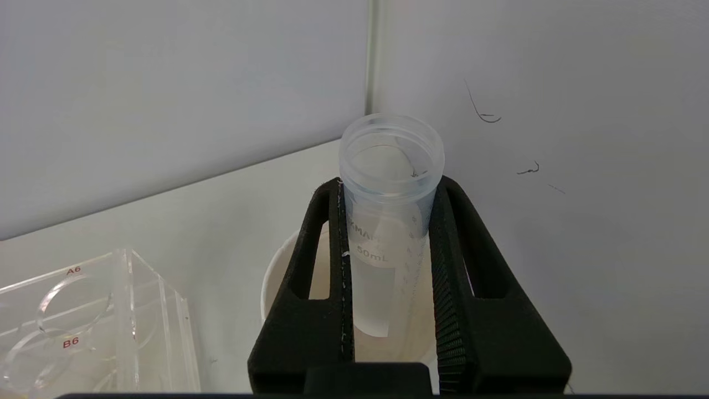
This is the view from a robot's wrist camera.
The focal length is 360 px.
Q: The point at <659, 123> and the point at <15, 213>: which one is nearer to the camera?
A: point at <659, 123>
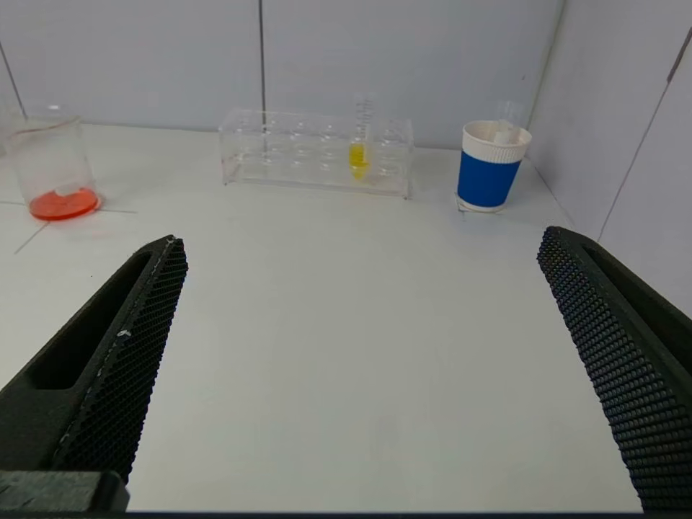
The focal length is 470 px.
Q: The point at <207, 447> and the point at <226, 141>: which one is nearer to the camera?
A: point at <207, 447>
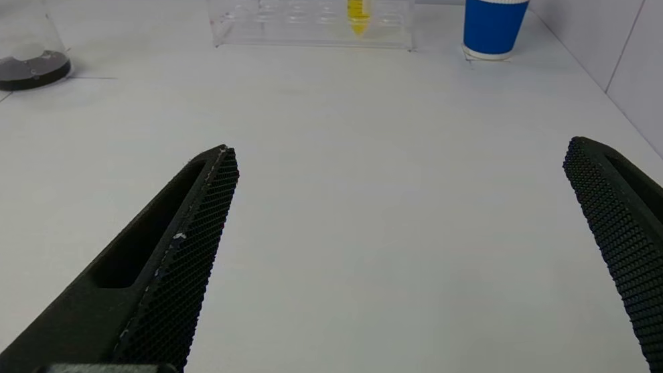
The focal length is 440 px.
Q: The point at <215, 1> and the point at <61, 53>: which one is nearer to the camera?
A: point at <61, 53>
